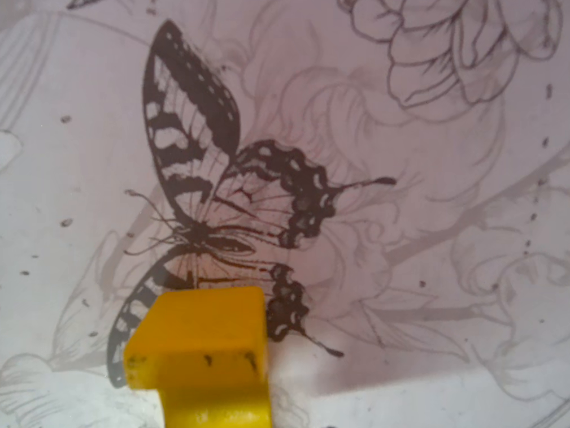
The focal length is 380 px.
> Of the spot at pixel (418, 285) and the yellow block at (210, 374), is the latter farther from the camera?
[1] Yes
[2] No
2
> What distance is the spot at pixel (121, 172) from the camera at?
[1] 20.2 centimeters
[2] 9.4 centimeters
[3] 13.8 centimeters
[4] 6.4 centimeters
2
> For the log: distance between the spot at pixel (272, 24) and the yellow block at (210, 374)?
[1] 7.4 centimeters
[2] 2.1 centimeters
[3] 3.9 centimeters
1
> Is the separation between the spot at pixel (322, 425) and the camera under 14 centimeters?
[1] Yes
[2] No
1
